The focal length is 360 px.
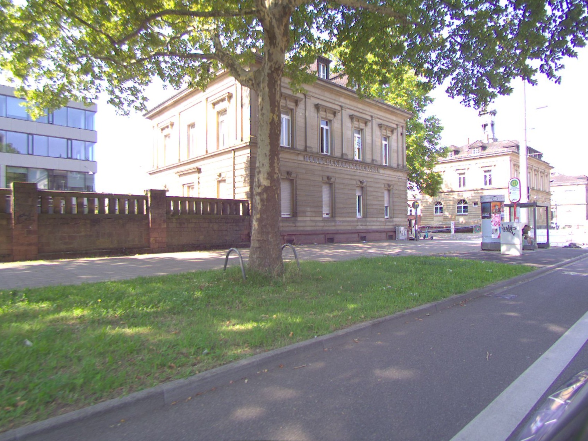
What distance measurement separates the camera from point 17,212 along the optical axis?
1155cm

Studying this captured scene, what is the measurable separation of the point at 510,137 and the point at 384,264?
51.7m

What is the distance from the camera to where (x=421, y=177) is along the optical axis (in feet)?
118

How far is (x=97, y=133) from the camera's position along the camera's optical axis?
145 ft

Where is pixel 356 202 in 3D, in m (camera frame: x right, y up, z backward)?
(4.13, 1.15, -24.77)

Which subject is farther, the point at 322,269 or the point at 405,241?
the point at 405,241

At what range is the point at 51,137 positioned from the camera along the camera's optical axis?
41959 mm

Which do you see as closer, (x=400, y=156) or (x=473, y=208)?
(x=400, y=156)

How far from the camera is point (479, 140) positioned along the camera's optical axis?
52677mm

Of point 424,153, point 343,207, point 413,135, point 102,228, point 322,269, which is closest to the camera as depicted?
point 322,269

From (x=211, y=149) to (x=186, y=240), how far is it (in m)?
7.40

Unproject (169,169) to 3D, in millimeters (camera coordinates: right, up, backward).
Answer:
(-8833, 3485, -25299)

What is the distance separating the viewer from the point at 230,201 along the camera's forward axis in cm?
1796

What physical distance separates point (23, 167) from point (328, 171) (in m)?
36.7

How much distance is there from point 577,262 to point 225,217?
1446 cm

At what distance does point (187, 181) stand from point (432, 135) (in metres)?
26.1

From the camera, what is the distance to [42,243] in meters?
12.2

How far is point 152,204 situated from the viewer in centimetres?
1480

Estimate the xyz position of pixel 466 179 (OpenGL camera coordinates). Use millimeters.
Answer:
(25474, 5794, -56021)

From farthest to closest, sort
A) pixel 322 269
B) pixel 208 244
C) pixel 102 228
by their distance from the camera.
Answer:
pixel 208 244 → pixel 102 228 → pixel 322 269

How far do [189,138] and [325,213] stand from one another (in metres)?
10.2

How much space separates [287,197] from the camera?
20760 mm

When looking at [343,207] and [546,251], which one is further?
[343,207]
